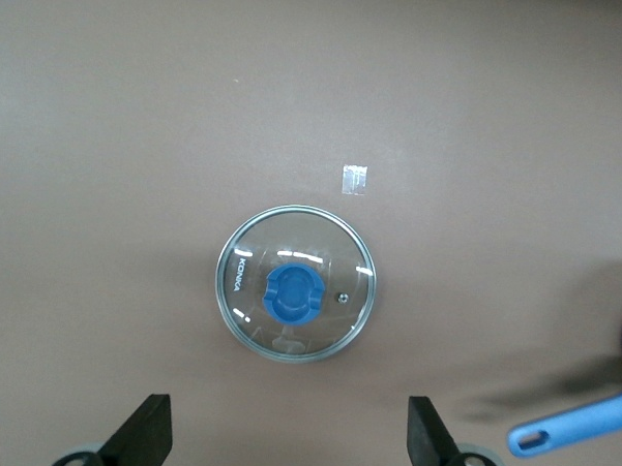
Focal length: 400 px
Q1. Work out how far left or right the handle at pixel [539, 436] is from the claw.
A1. right 0.210m

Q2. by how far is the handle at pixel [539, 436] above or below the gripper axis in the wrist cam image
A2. down 0.120m

